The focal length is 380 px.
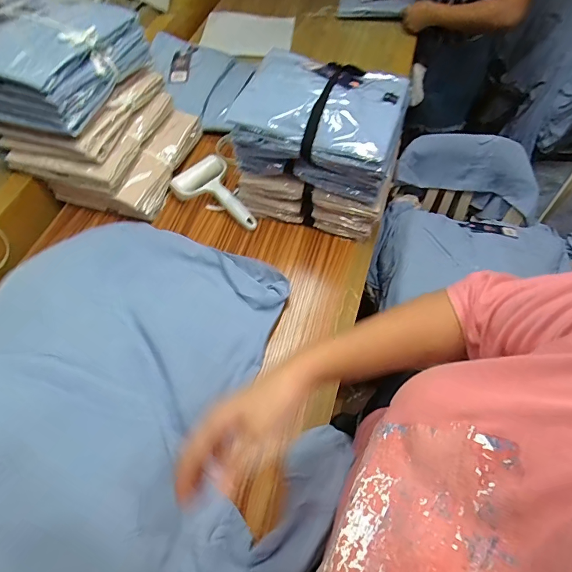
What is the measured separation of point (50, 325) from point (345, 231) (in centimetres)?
50.4

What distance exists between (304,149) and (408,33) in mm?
788

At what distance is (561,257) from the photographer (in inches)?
40.26

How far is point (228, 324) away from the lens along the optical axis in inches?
24.69

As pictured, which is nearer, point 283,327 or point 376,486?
point 376,486

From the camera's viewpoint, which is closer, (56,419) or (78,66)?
(56,419)

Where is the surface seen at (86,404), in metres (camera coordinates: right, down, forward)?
(-0.253, 0.150, 0.483)

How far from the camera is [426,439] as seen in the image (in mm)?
264

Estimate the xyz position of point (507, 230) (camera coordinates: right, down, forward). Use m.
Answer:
(0.597, -0.149, 1.024)

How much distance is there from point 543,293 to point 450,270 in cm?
67.4

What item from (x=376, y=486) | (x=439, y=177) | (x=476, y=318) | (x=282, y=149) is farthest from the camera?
(x=439, y=177)

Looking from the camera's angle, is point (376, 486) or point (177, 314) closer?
point (376, 486)

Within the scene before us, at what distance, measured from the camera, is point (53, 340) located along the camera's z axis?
0.52 meters

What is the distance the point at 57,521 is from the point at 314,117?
2.011ft

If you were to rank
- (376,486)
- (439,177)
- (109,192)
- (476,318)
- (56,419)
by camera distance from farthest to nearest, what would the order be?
(439,177) > (109,192) > (56,419) > (476,318) > (376,486)

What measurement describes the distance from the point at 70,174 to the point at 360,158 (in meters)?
0.50

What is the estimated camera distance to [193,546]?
45.0cm

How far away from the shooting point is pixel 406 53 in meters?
1.13

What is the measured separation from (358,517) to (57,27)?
80.3cm

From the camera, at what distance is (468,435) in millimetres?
236

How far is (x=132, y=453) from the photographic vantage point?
1.565 feet

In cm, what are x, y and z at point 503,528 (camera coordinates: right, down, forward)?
(11.3, 12.6, 19.8)

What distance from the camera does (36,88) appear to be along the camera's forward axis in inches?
21.58
